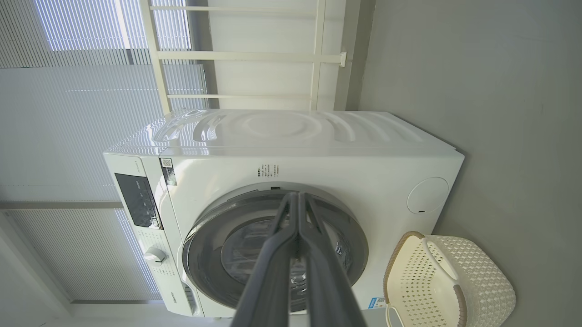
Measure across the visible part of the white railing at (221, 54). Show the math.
Physical size ≈ 75.9 cm
Opposite edges: (150, 57), (321, 52)
Size in the image = √((321 - 150)² + (57 - 52)²) = 171 px
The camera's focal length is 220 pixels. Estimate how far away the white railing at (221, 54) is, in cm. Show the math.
Distance = focal length × physical size / size in the image = 220 × 75.9 / 171 = 97.6 cm
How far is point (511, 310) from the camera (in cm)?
36.2
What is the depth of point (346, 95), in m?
1.05
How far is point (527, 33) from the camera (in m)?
0.35
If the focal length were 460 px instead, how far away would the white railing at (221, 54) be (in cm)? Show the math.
Distance = focal length × physical size / size in the image = 460 × 75.9 / 171 = 204.2 cm
